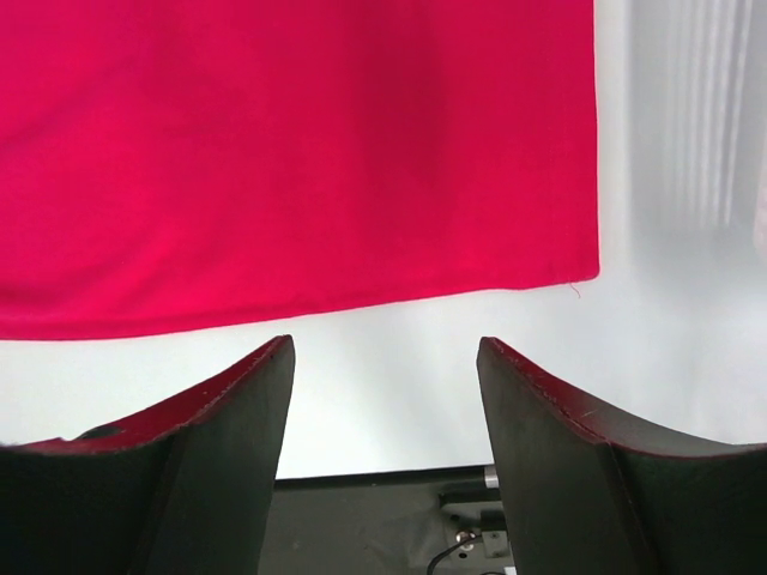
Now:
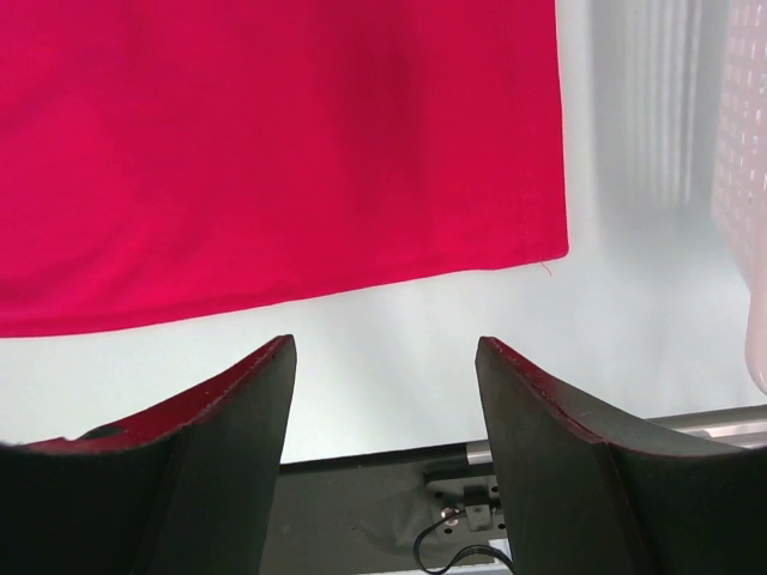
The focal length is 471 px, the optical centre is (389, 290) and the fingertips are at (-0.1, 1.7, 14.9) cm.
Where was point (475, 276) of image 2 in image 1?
[500, 296]
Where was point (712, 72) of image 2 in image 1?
[758, 92]
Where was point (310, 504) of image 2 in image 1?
[322, 521]
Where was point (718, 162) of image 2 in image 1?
[762, 184]
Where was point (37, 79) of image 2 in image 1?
[64, 88]
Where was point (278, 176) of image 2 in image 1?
[301, 188]
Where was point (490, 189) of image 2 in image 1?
[519, 206]
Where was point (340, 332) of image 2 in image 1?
[361, 348]
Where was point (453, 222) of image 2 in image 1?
[479, 239]
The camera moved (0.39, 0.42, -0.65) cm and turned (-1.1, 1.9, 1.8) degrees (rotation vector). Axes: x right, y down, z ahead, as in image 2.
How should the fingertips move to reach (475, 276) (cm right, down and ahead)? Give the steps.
In image 1: (500, 296)
Lens distortion: small
With the camera's turn undone = (500, 296) rotated by (1.1, -1.9, -1.8) degrees = (484, 284)
Disparity in x = 484 - 475 = 9 px, too small to triangulate
Depth by eye ≈ 27.1 cm
Right of the camera = (x - centre x) * depth / focal length = (475 - 389) * 27.1 / 471 = 4.9 cm
Down from the camera = (y - centre y) * depth / focal length = (276 - 290) * 27.1 / 471 = -0.8 cm
From the fingertips = (right, down, depth) - fingertips = (4.9, -0.8, 27.1) - (-0.1, 1.7, 14.9) = (5.0, -2.5, 12.2) cm
Between the fingers? no
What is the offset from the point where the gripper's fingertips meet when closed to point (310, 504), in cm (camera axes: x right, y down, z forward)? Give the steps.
In image 1: (322, 521)
Lens distortion: small
With the camera's turn undone = (322, 521) rotated by (1.1, -1.9, -1.8) degrees = (314, 513)
Disparity in y = 513 - 504 = 9 px, too small to triangulate
Depth by eye ≈ 36.1 cm
Right of the camera ≈ -6.0 cm
Down from the camera ≈ 16.6 cm
From the fingertips = (right, down, depth) - fingertips = (-6.0, 16.6, 36.1) - (-0.1, 1.7, 14.9) = (-5.9, 14.9, 21.2) cm
Between the fingers? no
